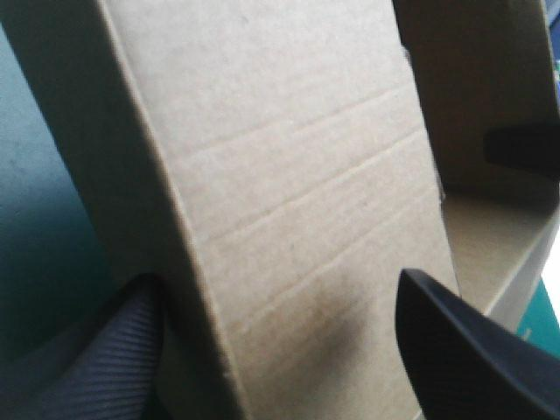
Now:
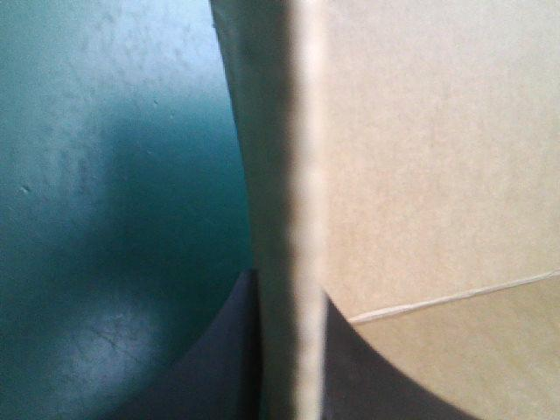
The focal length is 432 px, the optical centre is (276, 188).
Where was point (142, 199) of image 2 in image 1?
[12, 285]
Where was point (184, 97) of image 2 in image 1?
[38, 192]
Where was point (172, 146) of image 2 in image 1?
[34, 235]
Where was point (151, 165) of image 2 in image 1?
[17, 255]
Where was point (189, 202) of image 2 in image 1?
[58, 279]
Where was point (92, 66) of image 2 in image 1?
out of view
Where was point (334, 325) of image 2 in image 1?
on the gripper
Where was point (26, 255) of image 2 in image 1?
out of view
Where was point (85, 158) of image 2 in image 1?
out of view
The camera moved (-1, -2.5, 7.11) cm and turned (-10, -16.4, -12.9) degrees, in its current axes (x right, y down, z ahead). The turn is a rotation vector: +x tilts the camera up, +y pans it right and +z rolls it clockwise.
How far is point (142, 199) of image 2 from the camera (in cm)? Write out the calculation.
Match in image 1: (12, 285)
Lens distortion: small
Corrected for the turn = (12, 285) rotated by (10, 16.4, 12.9) degrees = (157, 161)
Shift in y = 161 − 199 = -38 px
Pixels from centre = 161 − 188 = -27 px
Depth = (focal length × move down − pixels from centre × move ahead) ÷ shift = (432 × (-2.5) − (-27) × 7.11) ÷ (-38) = (-1080 − (-191.97)) ÷ (-38) = -888.03 ÷ (-38) = 23.4 cm
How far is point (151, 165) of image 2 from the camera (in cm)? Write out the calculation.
Match in image 1: (17, 255)
Lens distortion: small
Corrected for the turn = (17, 255) rotated by (10, 16.4, 12.9) degrees = (164, 136)
Shift in y = 136 − 165 = -29 px
Pixels from centre = 136 − 188 = -52 px
Depth = (focal length × move down − pixels from centre × move ahead) ÷ shift = (432 × (-2.5) − (-52) × 7.11) ÷ (-29) = (-1080 − (-369.72)) ÷ (-29) = -710.28 ÷ (-29) = 24.5 cm
